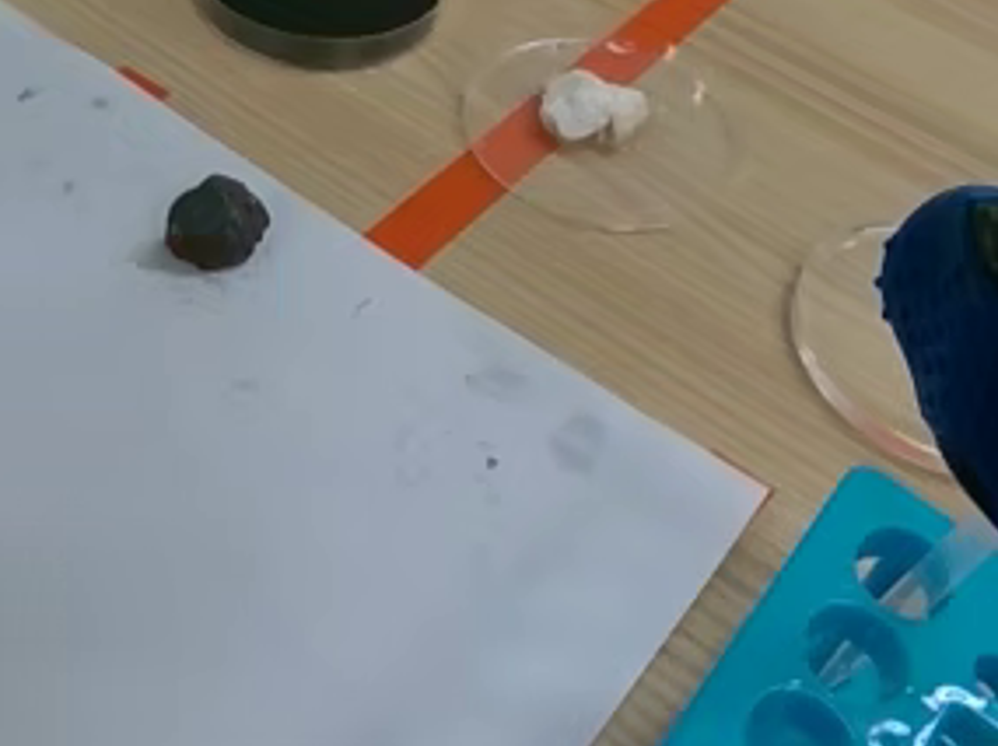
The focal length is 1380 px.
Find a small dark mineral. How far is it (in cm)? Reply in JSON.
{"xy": [215, 225], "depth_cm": 36.7}
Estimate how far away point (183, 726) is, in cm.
28.5
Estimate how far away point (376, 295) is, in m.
0.375
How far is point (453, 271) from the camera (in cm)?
38.6
